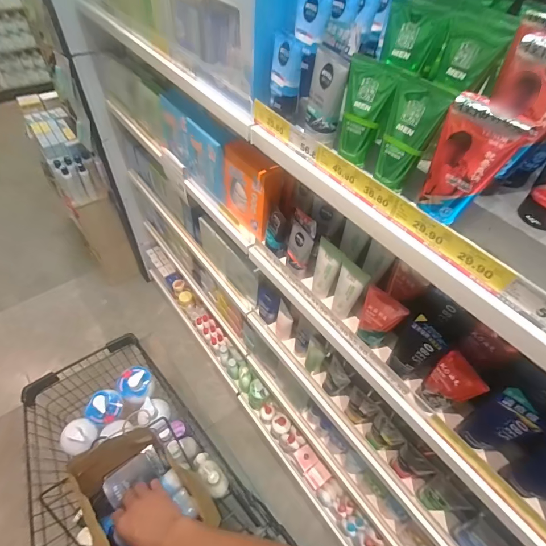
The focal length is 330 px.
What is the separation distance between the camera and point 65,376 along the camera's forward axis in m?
0.96

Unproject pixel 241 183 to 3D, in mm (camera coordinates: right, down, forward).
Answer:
(-71, -200, 738)

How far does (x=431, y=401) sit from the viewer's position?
540 millimetres

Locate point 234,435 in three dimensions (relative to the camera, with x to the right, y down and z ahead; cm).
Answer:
(-18.0, 76.3, 155.0)

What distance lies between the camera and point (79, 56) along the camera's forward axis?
1154mm

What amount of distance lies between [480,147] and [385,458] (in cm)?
73.5

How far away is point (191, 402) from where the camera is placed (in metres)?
1.75

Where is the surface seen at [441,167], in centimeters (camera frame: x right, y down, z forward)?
(18.4, -11.5, 36.1)

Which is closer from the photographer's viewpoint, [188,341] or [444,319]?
[444,319]

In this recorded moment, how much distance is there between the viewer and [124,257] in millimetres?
1905

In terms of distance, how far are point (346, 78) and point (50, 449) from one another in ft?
3.69

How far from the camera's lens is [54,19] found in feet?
3.43

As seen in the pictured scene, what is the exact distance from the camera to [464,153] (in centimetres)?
34.0

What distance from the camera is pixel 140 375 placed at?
977mm

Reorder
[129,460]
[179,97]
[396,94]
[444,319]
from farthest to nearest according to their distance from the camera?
[179,97] > [129,460] > [444,319] > [396,94]

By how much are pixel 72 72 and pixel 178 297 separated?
100.8cm

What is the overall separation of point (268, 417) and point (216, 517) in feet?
1.96

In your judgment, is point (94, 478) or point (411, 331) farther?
point (94, 478)

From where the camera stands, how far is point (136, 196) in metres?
1.60

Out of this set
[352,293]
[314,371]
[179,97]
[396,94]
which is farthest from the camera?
[314,371]

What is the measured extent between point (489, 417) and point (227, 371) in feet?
3.92

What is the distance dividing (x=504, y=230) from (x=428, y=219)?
8.4 centimetres
